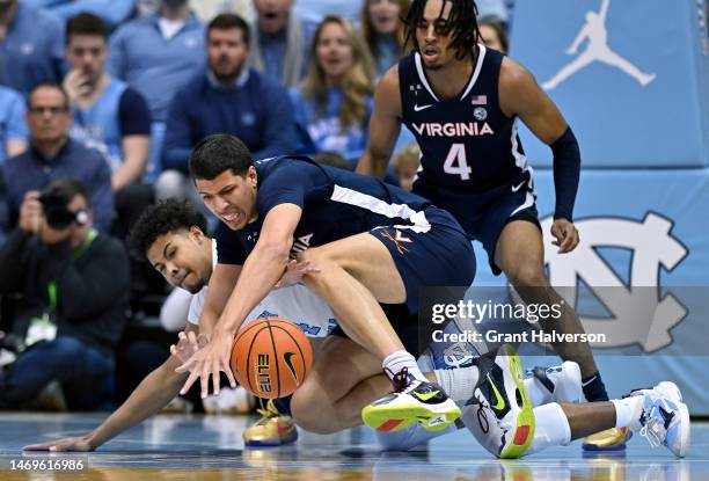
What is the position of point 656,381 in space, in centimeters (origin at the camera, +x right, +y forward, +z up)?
(183, 1470, -86)

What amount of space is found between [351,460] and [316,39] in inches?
366

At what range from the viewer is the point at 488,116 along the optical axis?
483 inches

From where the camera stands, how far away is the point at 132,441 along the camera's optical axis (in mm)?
12752

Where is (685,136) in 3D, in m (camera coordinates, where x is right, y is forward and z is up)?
(2.01, 14.73, 0.63)

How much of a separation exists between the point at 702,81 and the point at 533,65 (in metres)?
1.07

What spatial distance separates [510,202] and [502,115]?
1.81ft

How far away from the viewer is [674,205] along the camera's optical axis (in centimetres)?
1477

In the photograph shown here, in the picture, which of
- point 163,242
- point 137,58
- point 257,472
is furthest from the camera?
point 137,58

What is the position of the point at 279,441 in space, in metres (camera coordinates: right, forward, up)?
(-0.39, 12.75, -1.05)

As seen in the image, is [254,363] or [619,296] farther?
[619,296]

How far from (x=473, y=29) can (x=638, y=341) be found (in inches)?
115

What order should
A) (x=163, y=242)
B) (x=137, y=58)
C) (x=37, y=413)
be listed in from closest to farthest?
1. (x=163, y=242)
2. (x=37, y=413)
3. (x=137, y=58)

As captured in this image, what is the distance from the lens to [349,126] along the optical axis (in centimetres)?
1937

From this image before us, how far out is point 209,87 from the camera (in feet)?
64.0

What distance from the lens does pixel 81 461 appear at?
33.0 feet

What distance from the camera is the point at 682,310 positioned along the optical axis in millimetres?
13759

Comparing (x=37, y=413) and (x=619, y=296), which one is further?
(x=37, y=413)

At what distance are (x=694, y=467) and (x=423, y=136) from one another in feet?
11.8

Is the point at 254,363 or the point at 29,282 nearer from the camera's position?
the point at 254,363

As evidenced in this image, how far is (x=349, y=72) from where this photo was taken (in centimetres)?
1940

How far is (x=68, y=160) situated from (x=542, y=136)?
7449 millimetres

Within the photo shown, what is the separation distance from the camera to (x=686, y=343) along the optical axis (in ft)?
47.0
